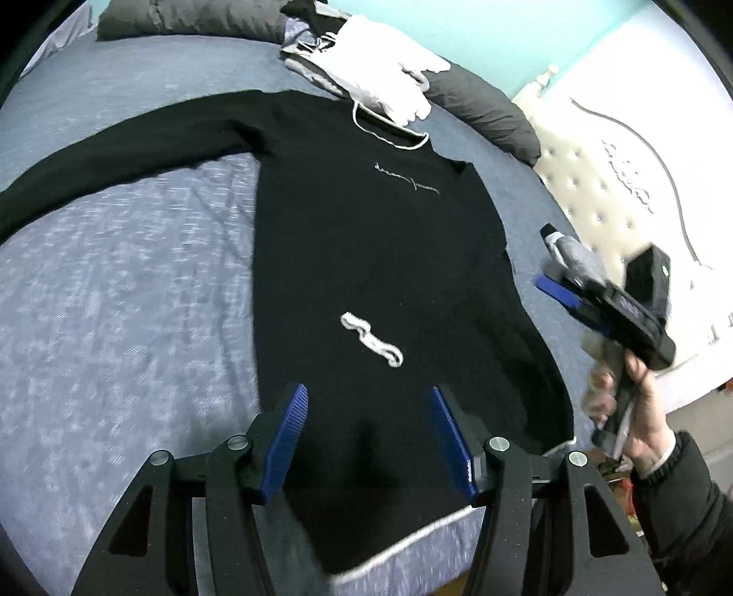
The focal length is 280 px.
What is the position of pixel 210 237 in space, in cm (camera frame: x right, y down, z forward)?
(-13.4, -6.4, 20.8)

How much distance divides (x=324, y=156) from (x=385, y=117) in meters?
0.321

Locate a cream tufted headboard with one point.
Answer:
[609,192]

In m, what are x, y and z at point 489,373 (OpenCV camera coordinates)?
(0.138, 0.069, 0.294)

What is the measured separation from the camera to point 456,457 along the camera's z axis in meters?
0.078

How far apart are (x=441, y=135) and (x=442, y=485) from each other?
80.1 centimetres

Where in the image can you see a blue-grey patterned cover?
[114, 284]

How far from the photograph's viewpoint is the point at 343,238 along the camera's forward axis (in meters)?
0.277

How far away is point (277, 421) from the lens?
0.086 m

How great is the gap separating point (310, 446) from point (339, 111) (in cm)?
48.1

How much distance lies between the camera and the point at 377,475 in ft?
0.607

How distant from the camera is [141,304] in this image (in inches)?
6.11

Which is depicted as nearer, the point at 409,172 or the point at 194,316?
the point at 194,316

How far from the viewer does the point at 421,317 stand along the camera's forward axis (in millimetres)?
282

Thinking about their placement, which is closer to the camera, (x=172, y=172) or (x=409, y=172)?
(x=172, y=172)

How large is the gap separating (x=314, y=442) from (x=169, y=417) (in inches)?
3.92

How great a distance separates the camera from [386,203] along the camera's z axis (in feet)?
1.106

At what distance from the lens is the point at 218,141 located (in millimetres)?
225

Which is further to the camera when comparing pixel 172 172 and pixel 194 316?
pixel 172 172
